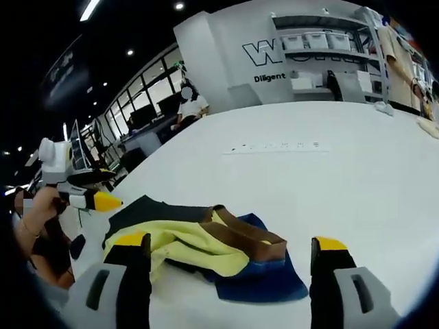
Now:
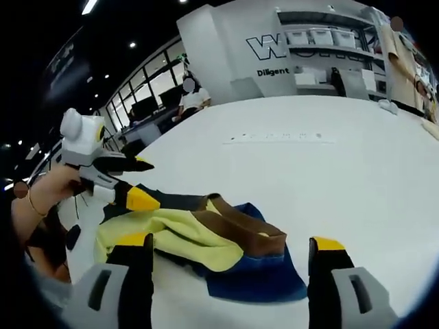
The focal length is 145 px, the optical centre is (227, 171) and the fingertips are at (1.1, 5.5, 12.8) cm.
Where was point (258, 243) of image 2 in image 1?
[262, 250]
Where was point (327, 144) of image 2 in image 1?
[324, 152]
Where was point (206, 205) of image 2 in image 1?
[212, 216]
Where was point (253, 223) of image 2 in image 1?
[256, 232]
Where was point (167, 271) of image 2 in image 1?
[178, 279]
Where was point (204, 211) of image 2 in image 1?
[210, 222]
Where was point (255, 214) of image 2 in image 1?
[258, 223]
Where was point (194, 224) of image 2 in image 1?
[202, 235]
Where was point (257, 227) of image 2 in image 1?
[260, 235]
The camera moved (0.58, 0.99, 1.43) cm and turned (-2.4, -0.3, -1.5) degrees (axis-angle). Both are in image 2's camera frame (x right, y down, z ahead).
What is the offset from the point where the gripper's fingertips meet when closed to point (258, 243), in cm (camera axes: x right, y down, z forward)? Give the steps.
Same point in image 1: (262, 250)
Lens distortion: too large to triangulate
Estimated depth ≈ 10.9 cm
Right of the camera ≈ 2.6 cm
Down from the camera ≈ 6.0 cm
Offset = (right, down, depth) − fingertips = (2.6, 6.0, 10.9) − (1.1, 5.5, 12.8) = (1.5, 0.5, -1.9) cm
Would the fingertips close on that exact spot? yes
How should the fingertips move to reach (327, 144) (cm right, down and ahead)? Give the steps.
Same point in image 1: (324, 152)
Lens distortion: too large to triangulate
Estimated depth ≈ 25.6 cm
Right of the camera ≈ 21.7 cm
Down from the camera ≈ -5.8 cm
Offset = (right, down, depth) − fingertips = (21.7, -5.8, 25.6) − (1.1, 5.5, 12.8) = (20.6, -11.3, 12.8) cm
Would the fingertips close on that exact spot? no
